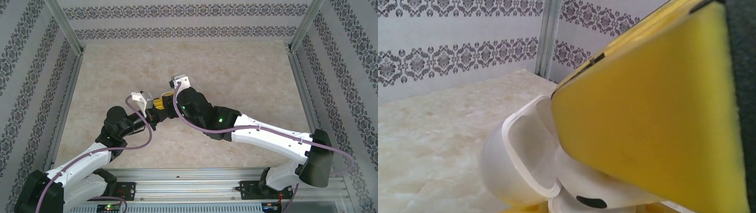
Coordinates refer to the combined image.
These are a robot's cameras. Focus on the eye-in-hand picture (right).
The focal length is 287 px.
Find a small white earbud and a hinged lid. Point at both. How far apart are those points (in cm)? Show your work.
Small white earbud: at (592, 200), depth ≈ 6.5 cm
Hinged lid: at (517, 158), depth ≈ 6.0 cm
Gap in the image plane ≈ 1.9 cm
Depth gap = 6.5 - 6.0 = 0.5 cm
Total distance = √(gap in the image plane² + depth gap²) = √(1.9² + 0.5²) = 2.0 cm
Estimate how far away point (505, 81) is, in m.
0.784
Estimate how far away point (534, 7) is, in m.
0.819
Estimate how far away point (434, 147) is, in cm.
47.8
